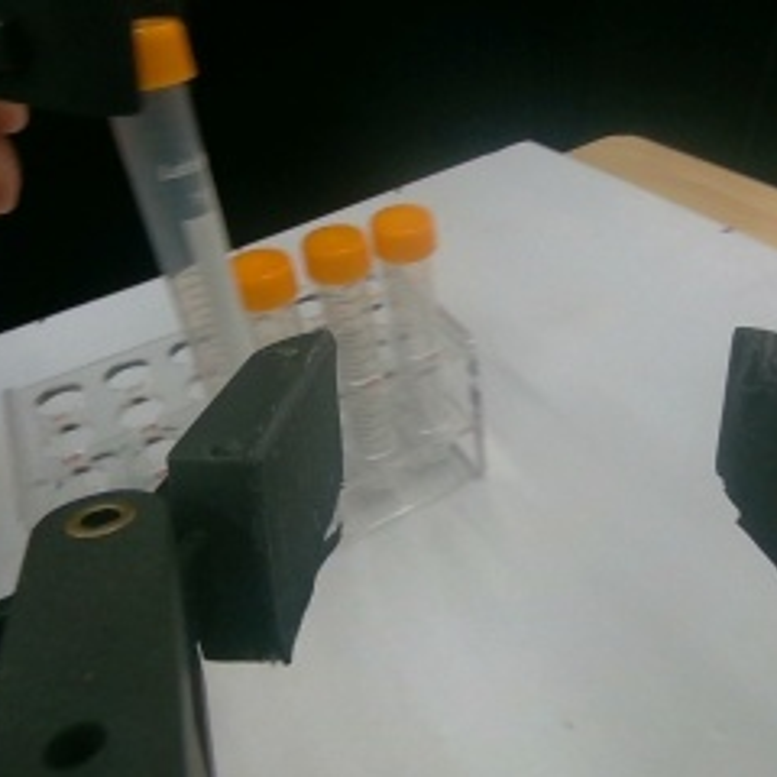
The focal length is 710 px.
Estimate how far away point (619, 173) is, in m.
0.555
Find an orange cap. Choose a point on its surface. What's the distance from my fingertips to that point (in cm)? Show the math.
Where the fingertips would meet: pixel (537, 429), depth: about 11.2 cm
Orange cap: pixel (403, 221), depth: about 22.3 cm
Ahead = object depth - fingertip depth = 22.3 - 11.2 = 11.1 cm
Right of the fingertips: about -3.4 cm
Down from the fingertips: about -5.9 cm
Straight-line distance = sqrt(ahead^2 + right^2 + down^2) = sqrt(11.1^2 + (-3.4)^2 + (-5.9)^2) = 13.0 cm
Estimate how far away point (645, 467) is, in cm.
29.8
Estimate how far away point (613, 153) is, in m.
0.585
